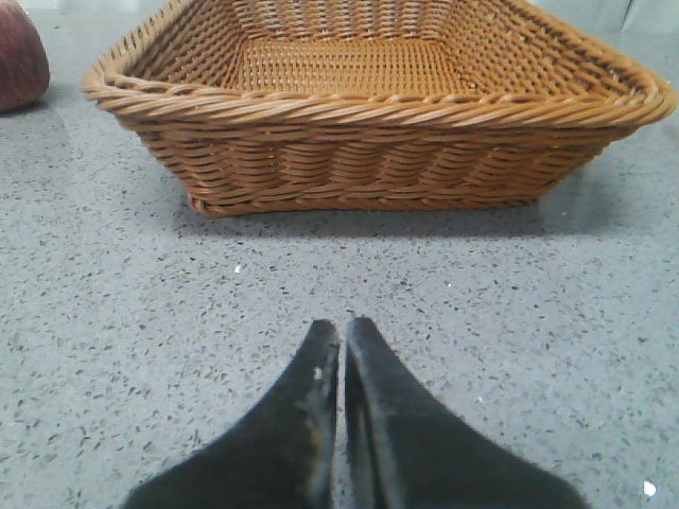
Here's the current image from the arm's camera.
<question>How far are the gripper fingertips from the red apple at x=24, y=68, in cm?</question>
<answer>32.2 centimetres in a straight line.</answer>
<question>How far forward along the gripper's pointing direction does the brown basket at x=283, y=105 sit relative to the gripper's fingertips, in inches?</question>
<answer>3.7 inches from the fingertips.</answer>
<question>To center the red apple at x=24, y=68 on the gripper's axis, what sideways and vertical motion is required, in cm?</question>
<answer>Go 19.4 centimetres to the left and 5.3 centimetres up.</answer>
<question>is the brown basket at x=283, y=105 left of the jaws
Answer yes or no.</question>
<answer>Yes</answer>
